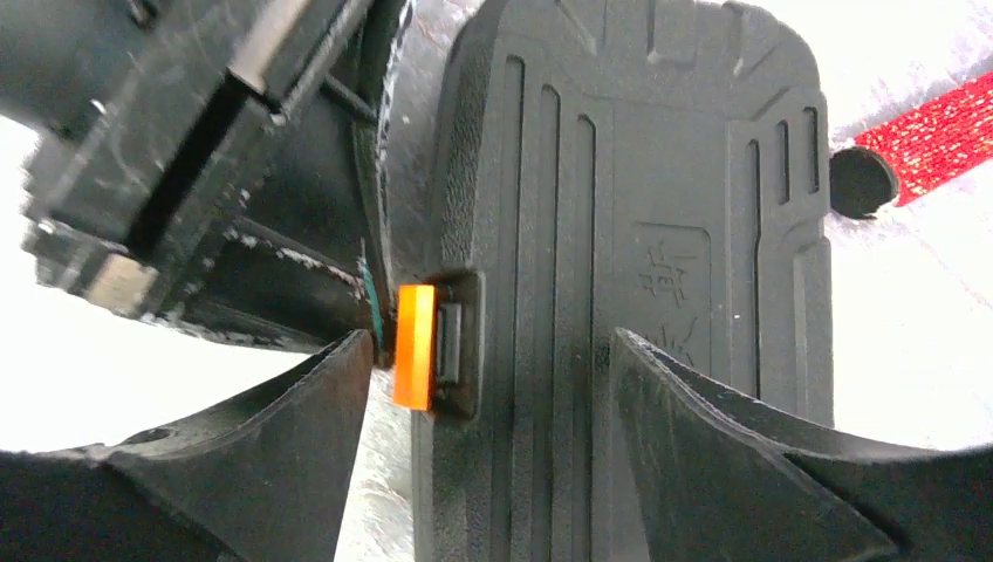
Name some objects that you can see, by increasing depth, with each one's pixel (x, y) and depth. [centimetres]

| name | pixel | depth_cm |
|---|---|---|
| black plastic tool case | [656, 170] | 16.4 |
| red glittery tube | [940, 141] | 23.4 |

